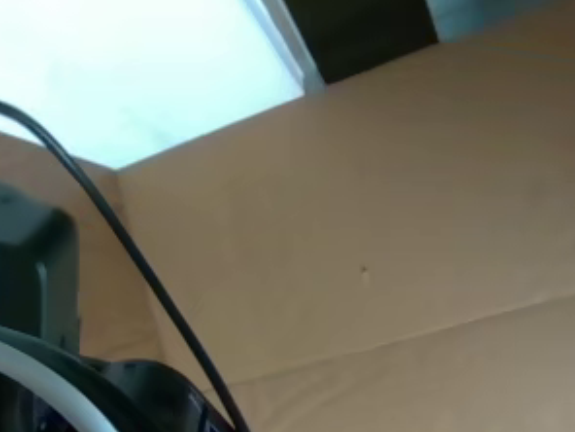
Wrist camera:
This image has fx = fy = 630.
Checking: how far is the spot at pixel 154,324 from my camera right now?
Maybe 1060 millimetres.
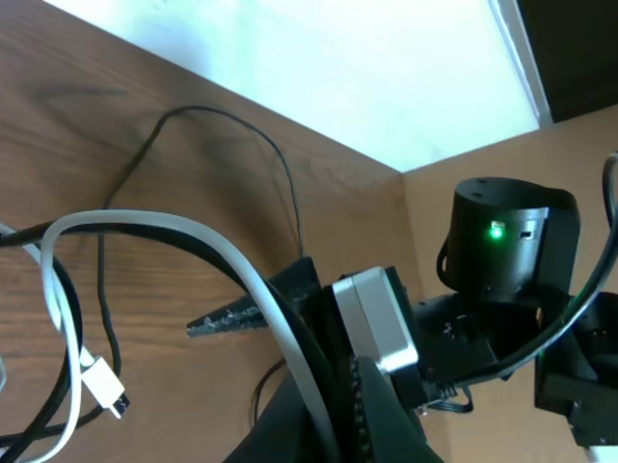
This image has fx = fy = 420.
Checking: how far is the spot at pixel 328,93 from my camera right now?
Maybe 662 millimetres.
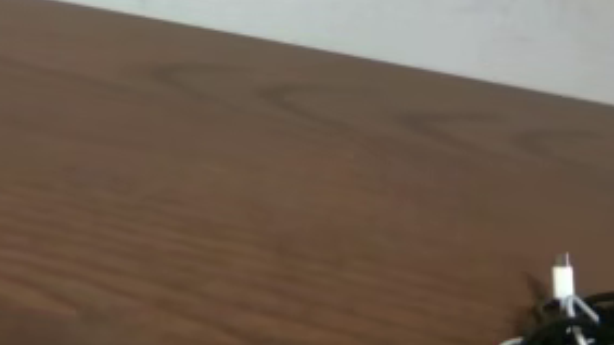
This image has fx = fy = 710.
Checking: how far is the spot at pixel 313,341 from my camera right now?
Maybe 339 millimetres.
